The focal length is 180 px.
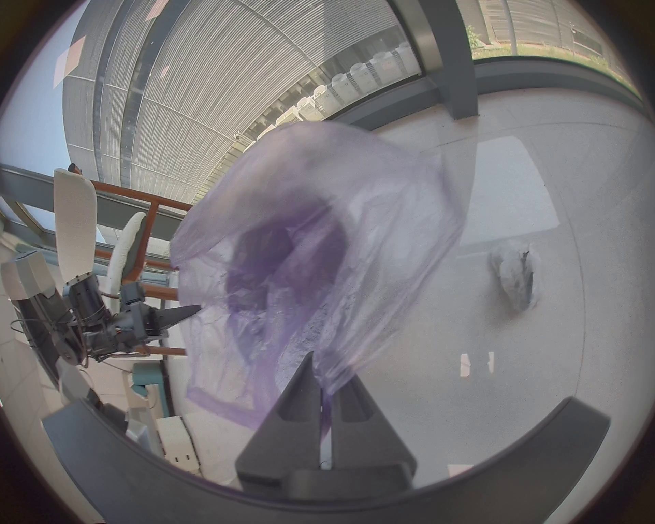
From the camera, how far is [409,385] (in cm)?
27.6

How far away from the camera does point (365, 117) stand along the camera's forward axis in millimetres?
373

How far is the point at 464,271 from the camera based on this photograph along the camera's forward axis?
0.852 ft

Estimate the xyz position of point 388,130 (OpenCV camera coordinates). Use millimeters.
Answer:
(160, -343, 379)

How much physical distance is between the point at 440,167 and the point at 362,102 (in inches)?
11.59

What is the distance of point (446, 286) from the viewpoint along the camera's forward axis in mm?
276

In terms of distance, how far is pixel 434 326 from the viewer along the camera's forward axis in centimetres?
27.8

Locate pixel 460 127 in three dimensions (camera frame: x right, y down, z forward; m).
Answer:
(0.295, -0.299, 0.269)

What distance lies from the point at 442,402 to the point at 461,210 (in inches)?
13.93

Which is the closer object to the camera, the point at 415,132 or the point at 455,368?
the point at 455,368

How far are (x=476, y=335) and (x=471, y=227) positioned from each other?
0.618 feet

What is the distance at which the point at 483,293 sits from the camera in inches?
9.25

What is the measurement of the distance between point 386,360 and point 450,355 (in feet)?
0.41

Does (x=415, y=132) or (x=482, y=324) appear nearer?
(x=482, y=324)

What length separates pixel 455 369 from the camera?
237 mm

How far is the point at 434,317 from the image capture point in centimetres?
28.0

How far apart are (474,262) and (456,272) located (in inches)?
1.45

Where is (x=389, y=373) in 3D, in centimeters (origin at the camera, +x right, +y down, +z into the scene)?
(12.5, 21.8, 30.5)

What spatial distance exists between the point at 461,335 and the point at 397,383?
0.15 metres

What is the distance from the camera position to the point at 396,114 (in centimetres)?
35.2
